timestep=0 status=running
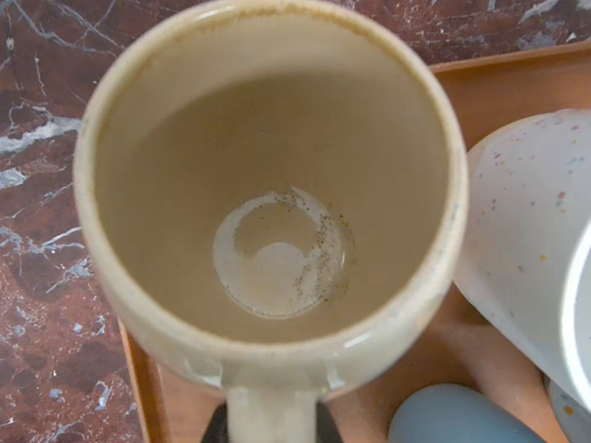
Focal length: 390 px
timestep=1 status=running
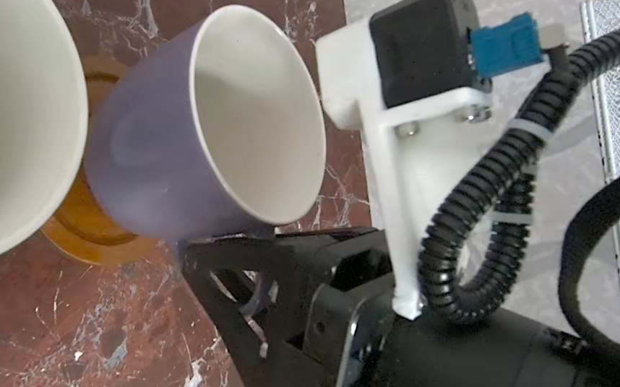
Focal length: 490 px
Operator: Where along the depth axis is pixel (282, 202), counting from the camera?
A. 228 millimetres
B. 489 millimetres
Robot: A
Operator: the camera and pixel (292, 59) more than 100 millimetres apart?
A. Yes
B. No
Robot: A
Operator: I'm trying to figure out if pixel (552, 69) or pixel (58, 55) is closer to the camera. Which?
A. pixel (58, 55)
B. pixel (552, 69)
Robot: A
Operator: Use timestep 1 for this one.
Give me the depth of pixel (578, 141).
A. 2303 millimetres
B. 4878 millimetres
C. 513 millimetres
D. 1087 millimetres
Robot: C
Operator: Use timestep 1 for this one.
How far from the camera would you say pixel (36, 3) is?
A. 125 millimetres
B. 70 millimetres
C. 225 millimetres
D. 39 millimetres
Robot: A
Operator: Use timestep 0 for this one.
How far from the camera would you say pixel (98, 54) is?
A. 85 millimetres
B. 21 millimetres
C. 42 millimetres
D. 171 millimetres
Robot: D
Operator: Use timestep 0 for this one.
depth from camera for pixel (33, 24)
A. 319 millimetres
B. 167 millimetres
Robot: B
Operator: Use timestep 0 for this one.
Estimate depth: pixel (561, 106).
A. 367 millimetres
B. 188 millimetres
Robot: B
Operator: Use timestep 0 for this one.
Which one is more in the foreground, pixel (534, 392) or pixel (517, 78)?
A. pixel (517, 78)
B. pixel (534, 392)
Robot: A
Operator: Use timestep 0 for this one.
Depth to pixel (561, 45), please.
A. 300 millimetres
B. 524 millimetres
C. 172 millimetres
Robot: C
